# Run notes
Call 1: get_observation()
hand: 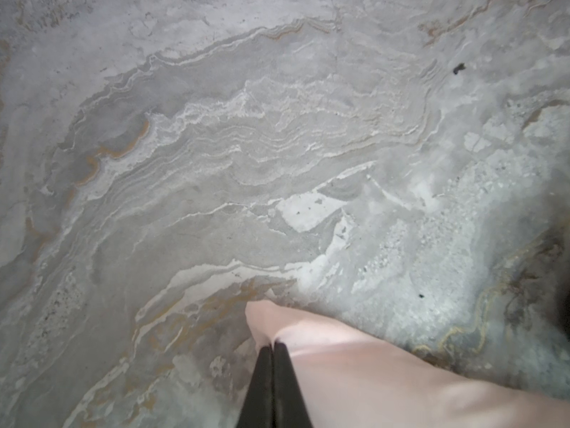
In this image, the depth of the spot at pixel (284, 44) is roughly 5.7 inches.
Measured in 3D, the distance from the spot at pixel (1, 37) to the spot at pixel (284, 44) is 6.1 inches.
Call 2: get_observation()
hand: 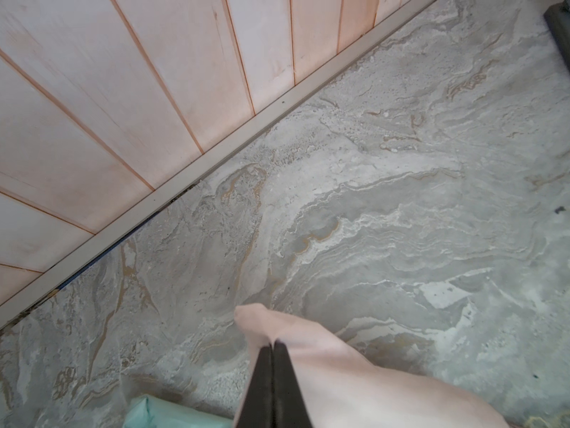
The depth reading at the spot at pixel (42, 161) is 7.0 inches.
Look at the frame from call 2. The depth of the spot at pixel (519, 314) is 7.7 inches.
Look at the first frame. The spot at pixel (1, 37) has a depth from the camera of 4.9 inches.
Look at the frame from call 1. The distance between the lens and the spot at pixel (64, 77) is 5.0 inches.
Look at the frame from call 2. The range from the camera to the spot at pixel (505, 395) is 7.0 inches.
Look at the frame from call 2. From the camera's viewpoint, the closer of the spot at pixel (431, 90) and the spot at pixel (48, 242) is the spot at pixel (48, 242).
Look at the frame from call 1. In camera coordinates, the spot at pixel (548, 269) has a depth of 5.7 inches.
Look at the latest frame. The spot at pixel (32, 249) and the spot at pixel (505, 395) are 16.2 inches apart.
